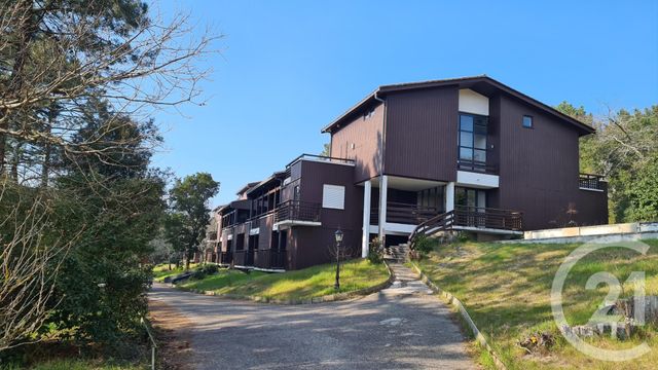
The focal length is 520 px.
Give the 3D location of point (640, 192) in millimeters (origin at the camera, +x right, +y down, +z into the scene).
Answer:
(12824, 318, 21625)

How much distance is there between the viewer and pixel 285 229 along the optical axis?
95.3ft

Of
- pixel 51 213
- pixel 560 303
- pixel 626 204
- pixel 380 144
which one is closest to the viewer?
pixel 51 213

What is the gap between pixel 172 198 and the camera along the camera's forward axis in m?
42.2

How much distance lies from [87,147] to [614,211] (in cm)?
3641

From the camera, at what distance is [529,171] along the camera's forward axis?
27234mm

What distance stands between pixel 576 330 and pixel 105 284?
7.66 metres

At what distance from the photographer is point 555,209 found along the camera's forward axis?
2736 cm

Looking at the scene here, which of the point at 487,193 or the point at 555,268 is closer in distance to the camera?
the point at 555,268

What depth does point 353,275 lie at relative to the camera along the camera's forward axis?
19.2 m

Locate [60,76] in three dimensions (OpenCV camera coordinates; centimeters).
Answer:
(-361, -146, 705)

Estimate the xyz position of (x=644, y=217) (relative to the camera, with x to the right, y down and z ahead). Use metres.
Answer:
(12.72, 1.31, 21.17)

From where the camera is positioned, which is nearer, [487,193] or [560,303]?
[560,303]

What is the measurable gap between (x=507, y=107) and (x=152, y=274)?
21936 millimetres

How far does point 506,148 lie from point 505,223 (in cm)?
393

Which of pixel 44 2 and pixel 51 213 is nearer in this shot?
pixel 51 213

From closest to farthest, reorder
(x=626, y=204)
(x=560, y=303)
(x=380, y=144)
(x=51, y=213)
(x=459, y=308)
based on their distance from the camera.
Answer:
1. (x=51, y=213)
2. (x=560, y=303)
3. (x=459, y=308)
4. (x=380, y=144)
5. (x=626, y=204)

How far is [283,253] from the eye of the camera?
92.6 ft

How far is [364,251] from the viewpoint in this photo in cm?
2502

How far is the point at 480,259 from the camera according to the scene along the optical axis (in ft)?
58.8

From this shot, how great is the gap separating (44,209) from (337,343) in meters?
5.49

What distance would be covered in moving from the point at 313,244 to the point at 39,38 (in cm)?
1717

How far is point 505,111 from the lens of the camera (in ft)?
89.5
